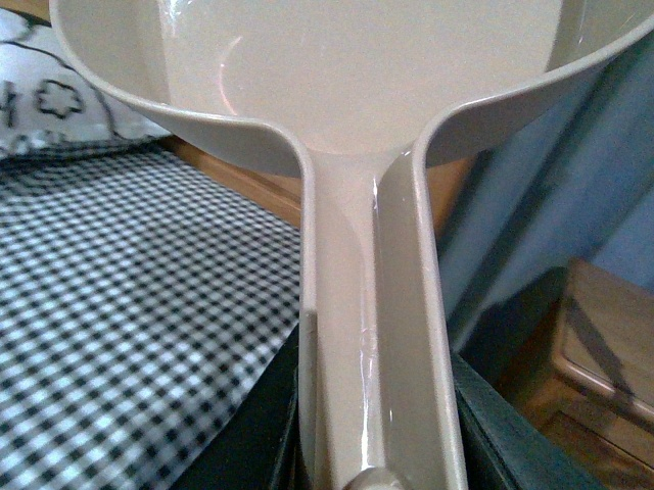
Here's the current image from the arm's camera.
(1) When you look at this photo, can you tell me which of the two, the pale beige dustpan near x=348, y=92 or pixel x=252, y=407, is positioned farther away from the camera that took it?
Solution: pale beige dustpan near x=348, y=92
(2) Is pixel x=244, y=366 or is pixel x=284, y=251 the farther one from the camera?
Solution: pixel x=284, y=251
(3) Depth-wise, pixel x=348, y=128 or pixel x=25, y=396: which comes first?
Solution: pixel x=348, y=128
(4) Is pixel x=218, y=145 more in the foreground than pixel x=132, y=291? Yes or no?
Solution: Yes
